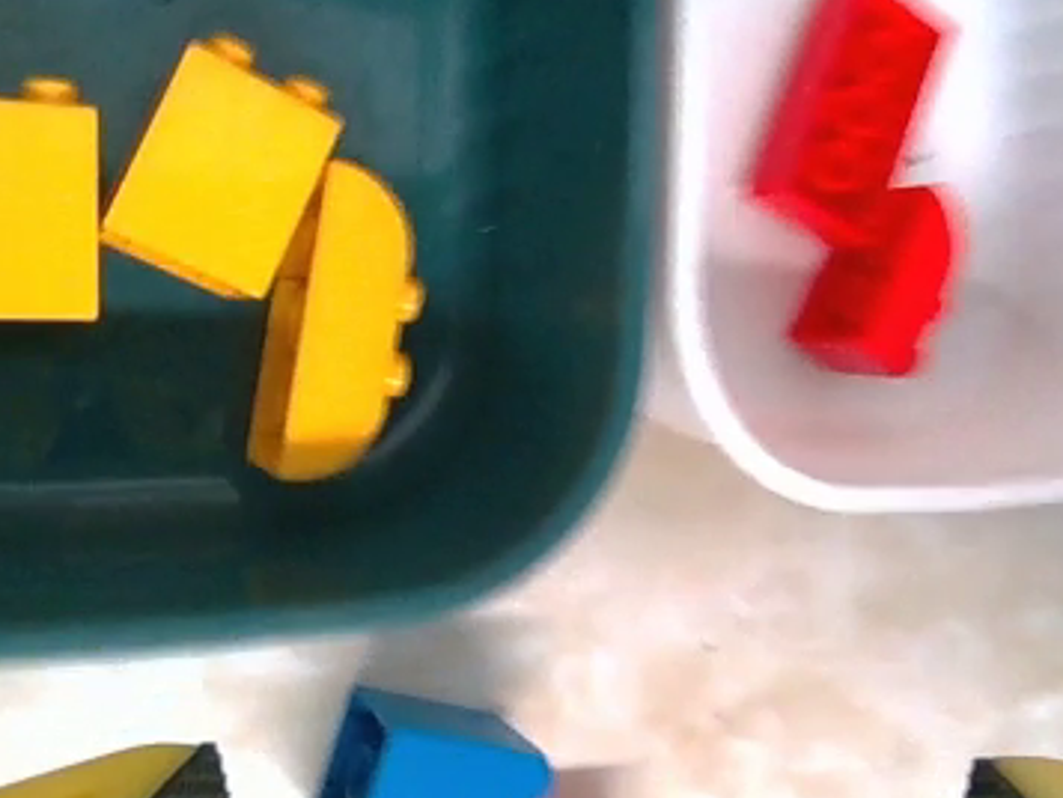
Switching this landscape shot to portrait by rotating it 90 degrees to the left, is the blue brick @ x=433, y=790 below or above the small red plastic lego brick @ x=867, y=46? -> Below
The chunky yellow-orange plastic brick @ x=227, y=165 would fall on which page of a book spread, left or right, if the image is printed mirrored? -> Right
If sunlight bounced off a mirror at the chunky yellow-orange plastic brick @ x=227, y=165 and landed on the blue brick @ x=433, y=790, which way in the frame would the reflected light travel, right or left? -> Right
